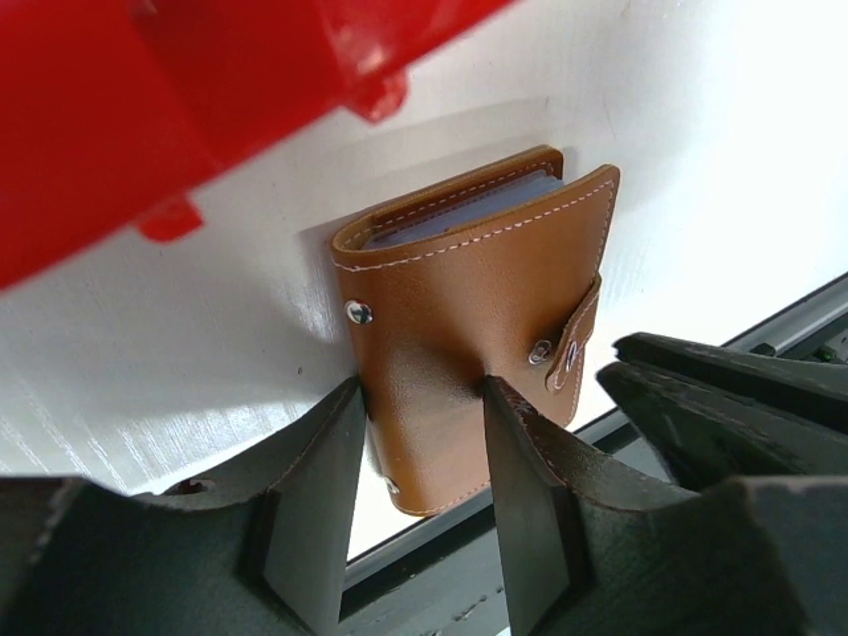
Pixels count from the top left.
required lateral move for the leather at pixel column 464, row 301: right
distance camera to the leather at pixel column 464, row 301: 13 centimetres
